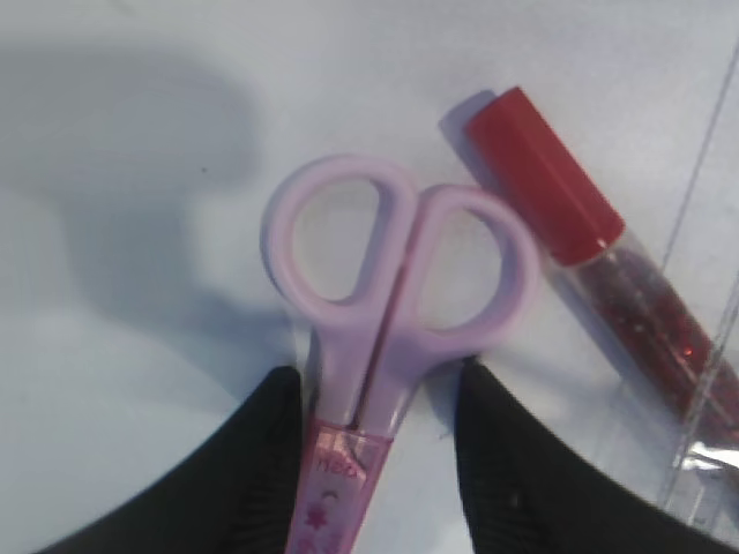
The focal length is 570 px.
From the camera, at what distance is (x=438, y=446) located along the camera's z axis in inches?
4.77

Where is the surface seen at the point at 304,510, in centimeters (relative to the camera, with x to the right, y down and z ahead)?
(-1.4, 5.2, 11.7)

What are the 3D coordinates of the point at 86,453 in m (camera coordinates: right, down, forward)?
(-0.061, 0.042, 0.124)

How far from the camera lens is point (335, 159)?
0.108m

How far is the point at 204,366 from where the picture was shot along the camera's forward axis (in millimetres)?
119

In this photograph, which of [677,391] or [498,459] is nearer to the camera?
[498,459]

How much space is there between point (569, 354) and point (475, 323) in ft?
0.067

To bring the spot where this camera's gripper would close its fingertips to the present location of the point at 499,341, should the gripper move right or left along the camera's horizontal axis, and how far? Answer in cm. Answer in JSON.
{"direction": "right", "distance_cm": 2.4}

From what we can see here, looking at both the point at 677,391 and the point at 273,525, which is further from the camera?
the point at 677,391

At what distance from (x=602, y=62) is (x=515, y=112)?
19 mm

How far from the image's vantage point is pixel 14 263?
0.114 m

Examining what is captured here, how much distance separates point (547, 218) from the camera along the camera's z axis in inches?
4.11

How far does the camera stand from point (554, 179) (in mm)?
102

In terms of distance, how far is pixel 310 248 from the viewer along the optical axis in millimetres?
112

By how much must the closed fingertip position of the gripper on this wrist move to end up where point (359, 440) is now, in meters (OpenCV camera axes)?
(-0.004, 0.005, -0.007)

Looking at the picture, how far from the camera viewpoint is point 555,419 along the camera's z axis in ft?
0.392

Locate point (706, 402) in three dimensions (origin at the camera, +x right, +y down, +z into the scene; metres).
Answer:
(0.067, 0.029, 0.114)

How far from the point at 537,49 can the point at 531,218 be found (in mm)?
30

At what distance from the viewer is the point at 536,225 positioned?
0.107 metres

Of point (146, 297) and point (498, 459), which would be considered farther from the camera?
point (146, 297)

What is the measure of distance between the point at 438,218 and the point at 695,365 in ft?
0.187

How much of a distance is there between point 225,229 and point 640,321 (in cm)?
8.1

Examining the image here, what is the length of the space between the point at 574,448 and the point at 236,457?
0.243ft

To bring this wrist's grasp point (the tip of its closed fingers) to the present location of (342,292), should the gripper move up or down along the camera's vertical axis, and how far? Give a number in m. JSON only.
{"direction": "up", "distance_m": 0.025}

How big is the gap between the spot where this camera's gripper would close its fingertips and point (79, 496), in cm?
7.0
